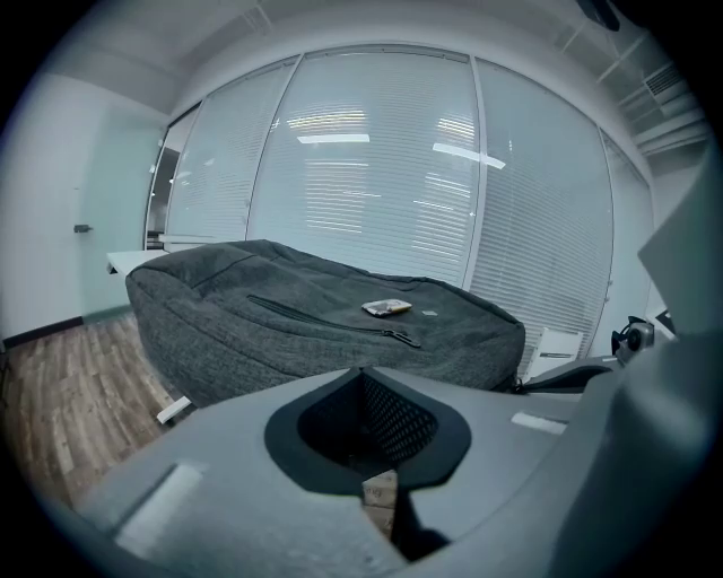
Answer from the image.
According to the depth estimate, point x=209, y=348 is 8.1 centimetres from the camera.
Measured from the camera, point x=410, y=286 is 36.5 centimetres away.
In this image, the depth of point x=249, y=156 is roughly 75.5 centimetres.
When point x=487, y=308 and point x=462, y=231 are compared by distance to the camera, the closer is point x=487, y=308.
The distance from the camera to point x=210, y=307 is 11.0 centimetres.
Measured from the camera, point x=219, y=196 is 83.4 centimetres away.
